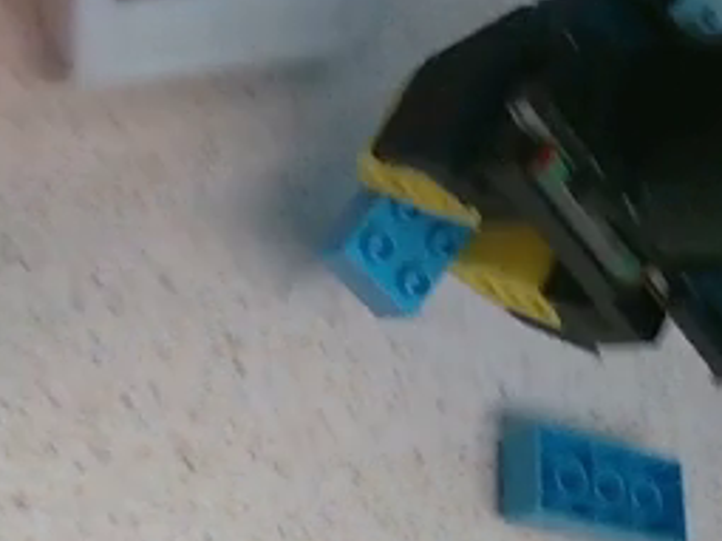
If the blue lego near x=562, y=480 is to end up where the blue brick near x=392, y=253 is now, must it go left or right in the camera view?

left

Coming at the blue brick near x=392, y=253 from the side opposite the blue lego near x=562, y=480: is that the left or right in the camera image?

left

